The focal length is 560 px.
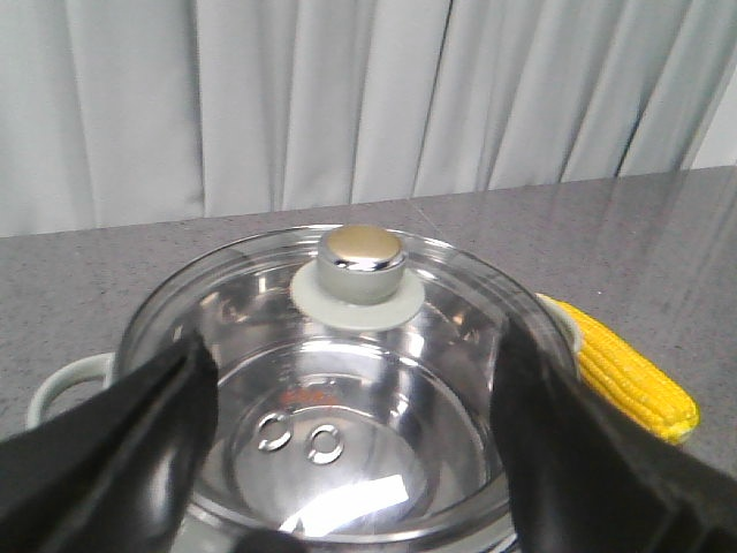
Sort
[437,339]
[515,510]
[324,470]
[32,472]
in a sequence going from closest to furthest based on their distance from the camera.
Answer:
[32,472]
[515,510]
[324,470]
[437,339]

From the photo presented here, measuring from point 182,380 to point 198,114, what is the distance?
0.56 metres

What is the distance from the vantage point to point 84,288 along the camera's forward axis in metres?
0.54

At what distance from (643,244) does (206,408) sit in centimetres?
74.0

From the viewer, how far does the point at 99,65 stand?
545 millimetres

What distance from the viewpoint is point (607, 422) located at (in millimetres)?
81

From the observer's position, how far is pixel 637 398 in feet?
1.42

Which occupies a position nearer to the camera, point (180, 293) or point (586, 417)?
point (586, 417)

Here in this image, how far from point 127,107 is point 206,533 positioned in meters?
0.47

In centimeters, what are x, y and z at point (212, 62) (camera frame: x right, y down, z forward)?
(-16.0, -19.1, 57.7)

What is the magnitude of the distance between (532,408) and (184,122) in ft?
1.92

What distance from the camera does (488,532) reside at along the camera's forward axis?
0.23m

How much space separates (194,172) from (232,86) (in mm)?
108

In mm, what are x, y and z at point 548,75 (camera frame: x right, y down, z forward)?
(241, -236, 764)

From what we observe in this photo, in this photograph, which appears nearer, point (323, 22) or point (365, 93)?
point (323, 22)

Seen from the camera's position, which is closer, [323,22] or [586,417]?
[586,417]

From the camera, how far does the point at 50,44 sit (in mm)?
521

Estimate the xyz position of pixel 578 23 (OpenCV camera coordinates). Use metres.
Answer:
(0.270, -0.294, 0.736)

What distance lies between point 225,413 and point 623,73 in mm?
741

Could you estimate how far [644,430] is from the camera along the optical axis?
0.262ft

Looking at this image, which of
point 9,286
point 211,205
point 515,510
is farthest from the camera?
point 211,205

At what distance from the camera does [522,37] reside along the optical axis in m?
0.72

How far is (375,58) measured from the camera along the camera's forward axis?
2.159 ft
